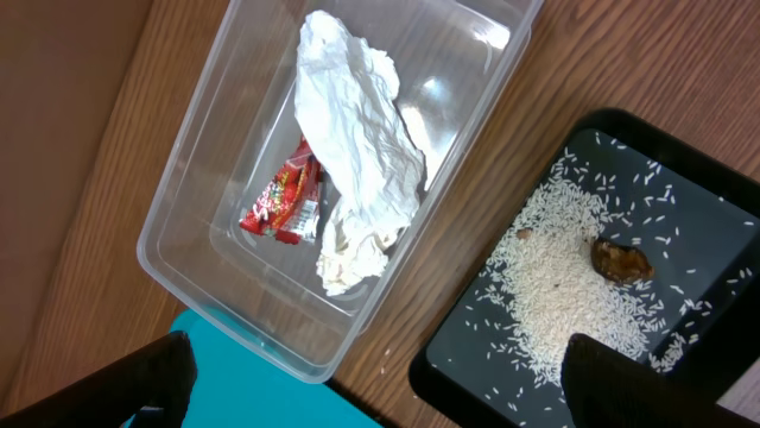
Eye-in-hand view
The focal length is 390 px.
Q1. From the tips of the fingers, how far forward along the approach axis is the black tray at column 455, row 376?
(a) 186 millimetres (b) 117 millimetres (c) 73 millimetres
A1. (a) 186 millimetres

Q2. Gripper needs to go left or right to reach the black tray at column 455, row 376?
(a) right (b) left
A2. (a) right

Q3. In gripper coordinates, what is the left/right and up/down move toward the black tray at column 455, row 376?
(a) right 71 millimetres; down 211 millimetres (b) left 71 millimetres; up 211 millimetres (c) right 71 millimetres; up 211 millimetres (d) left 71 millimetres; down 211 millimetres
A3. (a) right 71 millimetres; down 211 millimetres

